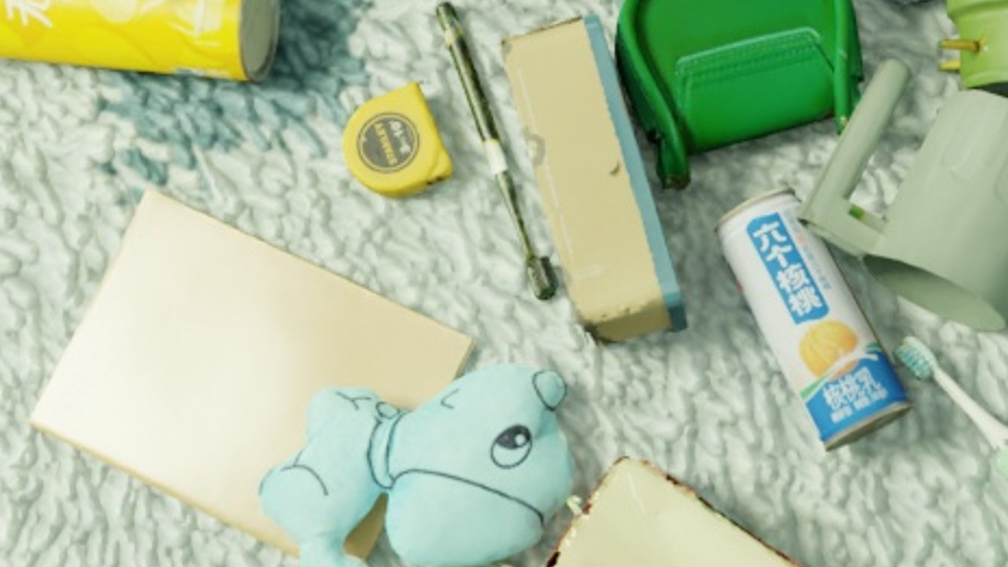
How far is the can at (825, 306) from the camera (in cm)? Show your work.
Opposite edges: (742, 203), (872, 431)
True size across the view ≈ 13.9 cm
Size in the image = √((872 − 742)² + (431 − 203)²) = 262 px
Focal length ≈ 1990 px
Distance from the camera = focal length × true size ÷ size in the image = 1990 × 13.9 ÷ 262 = 105.6 cm
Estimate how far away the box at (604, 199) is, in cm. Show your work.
Opposite edges: (548, 25), (636, 336)
True size across the view ≈ 17.4 cm
Size in the image = √((636 − 548)² + (336 − 25)²) = 323 px
Distance from the camera = focal length × true size ÷ size in the image = 1990 × 17.4 ÷ 323 = 107.2 cm
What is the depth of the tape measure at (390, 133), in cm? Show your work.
Opposite edges: (372, 98), (413, 193)
True size across the view ≈ 5.8 cm
Size in the image = √((413 − 372)² + (193 − 98)²) = 103 px
Distance from the camera = focal length × true size ÷ size in the image = 1990 × 5.8 ÷ 103 = 112.1 cm
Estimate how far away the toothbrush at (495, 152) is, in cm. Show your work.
Opposite edges: (440, 5), (549, 301)
True size across the view ≈ 17.7 cm
Size in the image = √((549 − 440)² + (301 − 5)²) = 315 px
Distance from the camera = focal length × true size ÷ size in the image = 1990 × 17.7 ÷ 315 = 111.8 cm
